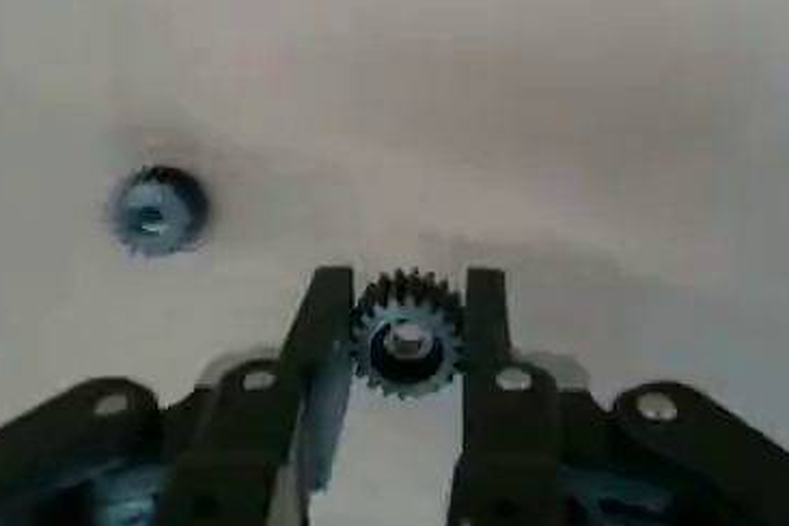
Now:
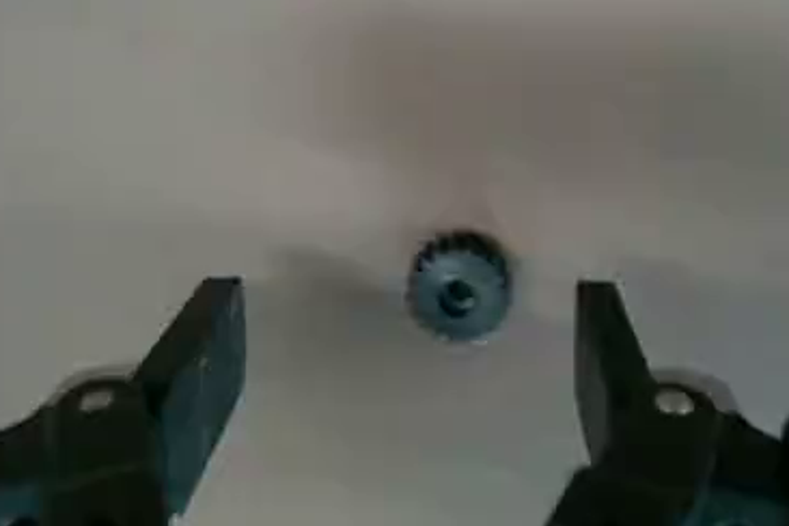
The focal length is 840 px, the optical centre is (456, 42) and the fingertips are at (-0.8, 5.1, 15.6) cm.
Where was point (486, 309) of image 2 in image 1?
[174, 232]
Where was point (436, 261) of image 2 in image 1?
[138, 190]
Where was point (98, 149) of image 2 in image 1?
out of view
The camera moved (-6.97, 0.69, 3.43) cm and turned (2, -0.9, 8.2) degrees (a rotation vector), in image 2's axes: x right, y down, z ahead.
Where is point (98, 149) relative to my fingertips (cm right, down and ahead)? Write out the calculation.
In image 1: out of view, so can't triangulate
Depth ≈ 17.9 cm
Right of the camera = (x − centre x) × depth / focal length = (98 − 456) × 17.9 / 840 = -7.6 cm
Down from the camera = (y − centre y) × depth / focal length = (149 − 42) × 17.9 / 840 = 2.3 cm
Offset = (right, down, depth) − fingertips = (-7.6, 2.3, 17.9) − (-0.8, 5.1, 15.6) = (-6.8, -2.8, 2.3) cm
Between the fingers? no
